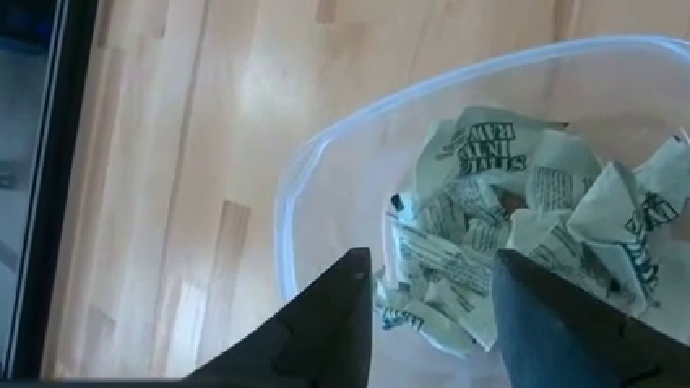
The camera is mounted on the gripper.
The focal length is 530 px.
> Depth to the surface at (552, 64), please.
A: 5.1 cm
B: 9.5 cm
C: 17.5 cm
C
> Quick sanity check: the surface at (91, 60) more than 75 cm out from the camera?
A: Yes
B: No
B
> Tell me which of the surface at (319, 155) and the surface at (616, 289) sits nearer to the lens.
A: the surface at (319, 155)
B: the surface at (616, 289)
B
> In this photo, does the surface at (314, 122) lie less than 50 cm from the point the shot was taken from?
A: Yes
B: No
A
